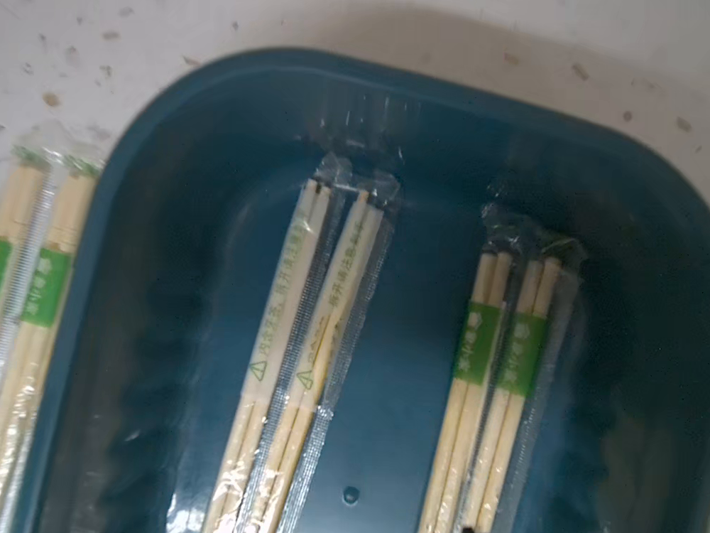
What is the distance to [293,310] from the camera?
0.18 meters

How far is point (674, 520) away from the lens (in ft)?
0.40

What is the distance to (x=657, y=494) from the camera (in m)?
0.13

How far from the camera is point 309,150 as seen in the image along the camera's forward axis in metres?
0.17

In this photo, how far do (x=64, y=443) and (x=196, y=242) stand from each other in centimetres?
7.0

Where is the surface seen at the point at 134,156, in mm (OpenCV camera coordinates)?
(-56, -26, 125)

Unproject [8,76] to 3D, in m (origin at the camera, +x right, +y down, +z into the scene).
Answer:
(-0.136, -0.069, 0.194)

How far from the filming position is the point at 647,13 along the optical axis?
19.1 cm

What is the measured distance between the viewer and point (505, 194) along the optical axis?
16.9cm

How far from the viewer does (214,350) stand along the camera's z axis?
18.1cm

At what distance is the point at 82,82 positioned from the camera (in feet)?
0.64

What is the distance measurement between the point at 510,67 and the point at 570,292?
0.277 feet

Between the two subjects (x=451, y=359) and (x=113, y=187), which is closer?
(x=113, y=187)

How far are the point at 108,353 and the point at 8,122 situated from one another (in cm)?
11.2

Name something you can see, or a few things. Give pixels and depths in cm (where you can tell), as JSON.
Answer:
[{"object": "storage box", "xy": [404, 119]}, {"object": "paired disposable chopsticks", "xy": [302, 364], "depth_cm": 18.0}]

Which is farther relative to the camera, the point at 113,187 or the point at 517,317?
the point at 517,317

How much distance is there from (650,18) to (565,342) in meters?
0.12

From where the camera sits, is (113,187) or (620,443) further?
(620,443)
